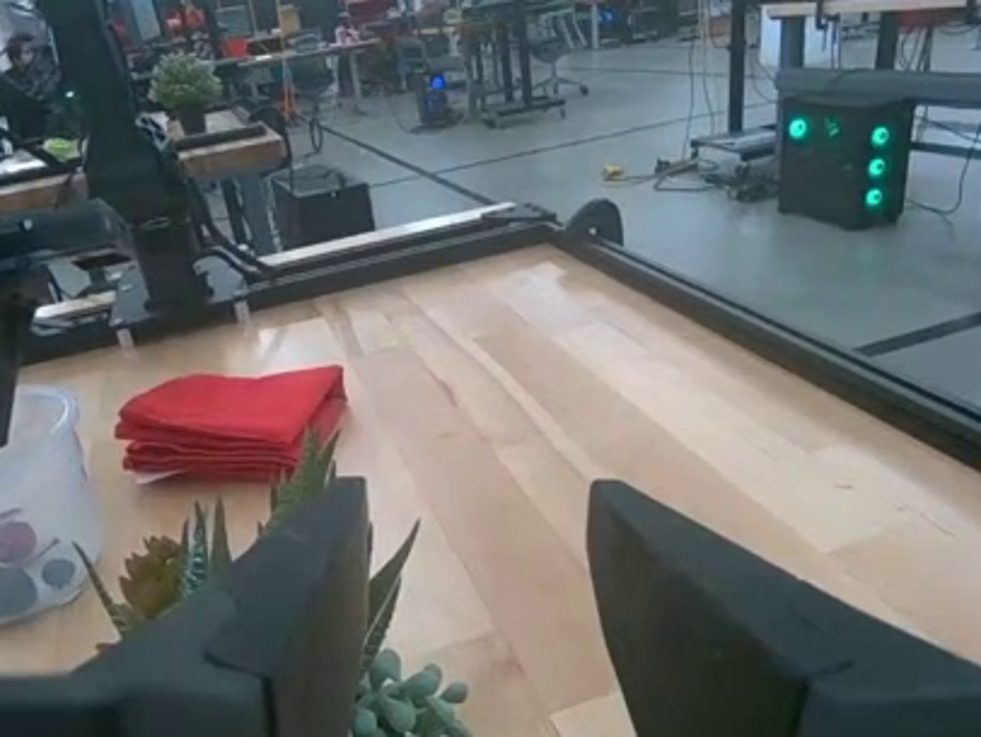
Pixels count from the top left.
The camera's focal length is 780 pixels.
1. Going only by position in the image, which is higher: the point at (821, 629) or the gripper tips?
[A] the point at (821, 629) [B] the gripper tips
B
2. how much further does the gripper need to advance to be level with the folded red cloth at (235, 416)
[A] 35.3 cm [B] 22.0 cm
A
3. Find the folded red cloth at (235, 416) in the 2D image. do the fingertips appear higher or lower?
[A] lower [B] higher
A
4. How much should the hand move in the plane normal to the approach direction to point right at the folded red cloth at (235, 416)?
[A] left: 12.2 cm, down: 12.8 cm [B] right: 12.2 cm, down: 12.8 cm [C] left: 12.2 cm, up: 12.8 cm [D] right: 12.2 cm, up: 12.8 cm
A
